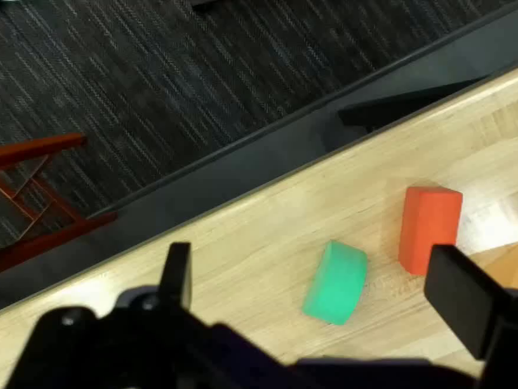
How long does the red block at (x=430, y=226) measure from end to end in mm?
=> 80
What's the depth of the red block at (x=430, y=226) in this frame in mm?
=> 379
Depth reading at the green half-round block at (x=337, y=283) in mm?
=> 396
